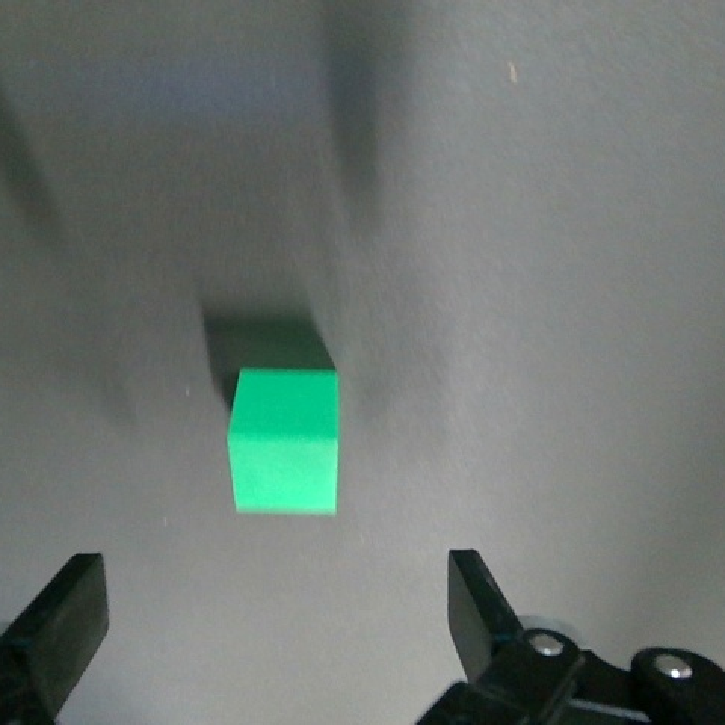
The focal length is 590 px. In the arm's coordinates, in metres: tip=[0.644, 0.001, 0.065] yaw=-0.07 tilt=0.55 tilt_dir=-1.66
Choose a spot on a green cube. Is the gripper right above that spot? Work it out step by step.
Green cube: pixel (283, 434)
Spot straight below the gripper: (285, 488)
Error right in the picture ≈ -0.001 m
Error up in the picture ≈ 0.022 m
Picture right, in the arm's axes = (cos(yaw), sin(yaw)) = (cos(-0.07), sin(-0.07)) = (0.998, -0.070)
Picture up, in the arm's axes = (-sin(yaw), cos(yaw)) = (0.070, 0.998)
Move = error right × picture right + error up × picture up = -0.001 × (0.998, -0.070) + 0.022 × (0.070, 0.998) = (0.001, 0.022) m
New position = tip + move = (0.644, 0.001) + (0.001, 0.022) = (0.645, 0.023) m
Distance to move = √(0.001² + 0.022²) = 0.022 m
Lined up (within 0.02 m)? 0.022 ≥ 0.02, so no
